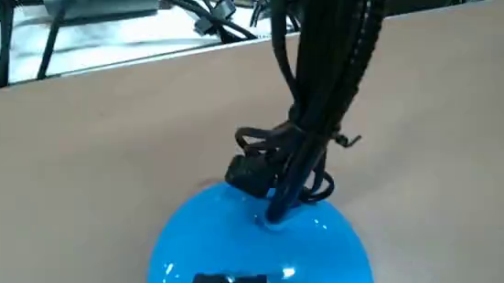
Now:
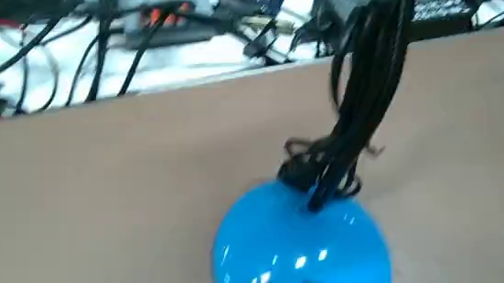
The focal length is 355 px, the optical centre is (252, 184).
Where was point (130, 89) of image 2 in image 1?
[50, 72]
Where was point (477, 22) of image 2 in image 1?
out of view
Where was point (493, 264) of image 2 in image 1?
[492, 273]
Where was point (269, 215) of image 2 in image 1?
[219, 226]
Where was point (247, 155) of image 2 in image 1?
[195, 150]
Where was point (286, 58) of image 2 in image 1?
[247, 35]
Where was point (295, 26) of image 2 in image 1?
out of view
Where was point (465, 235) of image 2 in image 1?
[458, 239]
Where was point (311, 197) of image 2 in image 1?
[270, 203]
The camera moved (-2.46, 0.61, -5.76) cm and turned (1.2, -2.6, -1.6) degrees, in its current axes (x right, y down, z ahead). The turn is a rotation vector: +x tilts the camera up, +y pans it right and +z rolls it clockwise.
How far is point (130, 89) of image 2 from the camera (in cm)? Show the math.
In image 1: (50, 72)
Lens distortion: small
Corrected for the turn = (50, 72) rotated by (-1.2, 2.6, 1.6) degrees = (75, 77)
Disparity in x = 75 - 130 = -55 px
Pixels from centre = 75 - 252 = -177 px
Depth = (focal length * move right - pixels from centre * move ahead) / disparity = (355 * (-2.46) - (-177) * (-5.76)) / (-55) = (-873.3 - 1019.52) / (-55) = -1892.82 / (-55) = 34.4 cm
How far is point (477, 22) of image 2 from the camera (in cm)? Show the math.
In image 1: out of view, so can't triangulate
Depth by eye ≈ 46.8 cm
